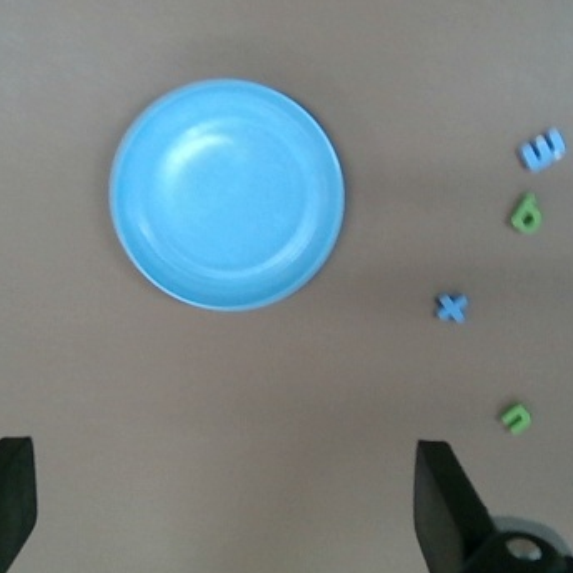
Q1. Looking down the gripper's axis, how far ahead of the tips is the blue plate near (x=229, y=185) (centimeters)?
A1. 42.0

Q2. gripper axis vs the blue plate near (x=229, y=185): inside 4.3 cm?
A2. Nope

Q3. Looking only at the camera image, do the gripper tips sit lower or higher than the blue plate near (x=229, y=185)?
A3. Lower

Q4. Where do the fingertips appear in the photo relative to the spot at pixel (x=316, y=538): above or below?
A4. Above

